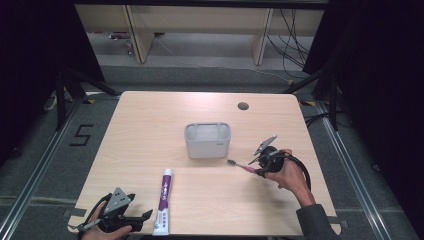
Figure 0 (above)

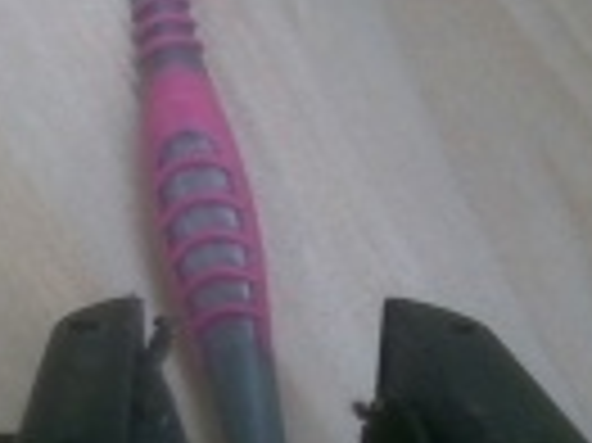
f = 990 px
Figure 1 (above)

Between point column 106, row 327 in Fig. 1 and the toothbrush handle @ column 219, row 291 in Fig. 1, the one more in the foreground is point column 106, row 327 in Fig. 1.
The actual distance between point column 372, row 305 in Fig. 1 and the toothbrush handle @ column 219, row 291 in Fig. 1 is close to 0.023 m.
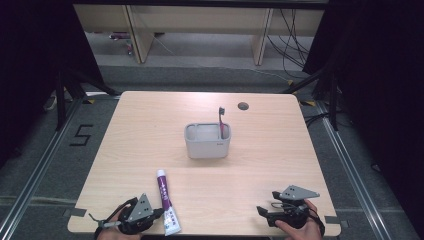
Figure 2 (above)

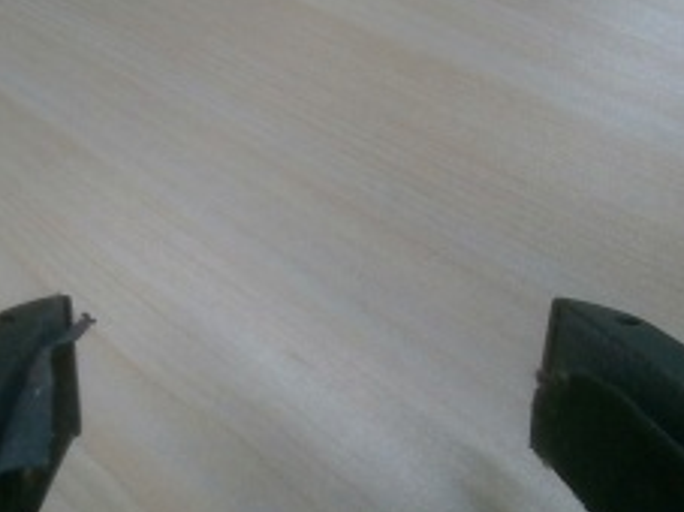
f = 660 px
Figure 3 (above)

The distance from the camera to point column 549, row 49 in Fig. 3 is 0.193 m.
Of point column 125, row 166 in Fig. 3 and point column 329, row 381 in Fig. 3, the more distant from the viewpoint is point column 125, row 166 in Fig. 3.
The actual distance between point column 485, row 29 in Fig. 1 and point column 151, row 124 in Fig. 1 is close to 0.053 m.
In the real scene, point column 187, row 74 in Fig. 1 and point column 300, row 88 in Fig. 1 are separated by 0.017 m, point to point.
